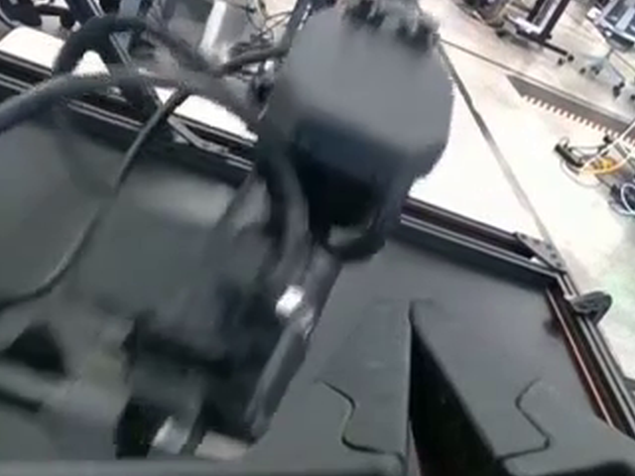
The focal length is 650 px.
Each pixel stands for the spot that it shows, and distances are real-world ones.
(1) Determine the distance from pixel (x=116, y=119) to pixel (x=467, y=157). Roughly is fine. Write numbers in words.
Solution: two hundred seventy-five centimetres
(2) Determine the distance from pixel (x=167, y=169) to pixel (x=8, y=290). Roughly is fine. Write numbers in words.
Solution: twenty-four centimetres
(3) Determine the distance from pixel (x=497, y=375) to pixel (x=243, y=425). Roughly is fine. Write numbers in words.
Solution: seventeen centimetres
(4) Who's farther from the camera here, pixel (x=467, y=157) or pixel (x=497, y=375)?
Solution: pixel (x=467, y=157)
(5) What distance separates pixel (x=116, y=119) from the camera? Roughly is fine. Write numbers in words.
Solution: sixty-eight centimetres
(6) Of pixel (x=596, y=177) and pixel (x=8, y=290), which has the smaller depth?
Solution: pixel (x=8, y=290)
(7) Relative to the camera, is pixel (x=243, y=425) nearer than pixel (x=167, y=169)? True or false?
Solution: true
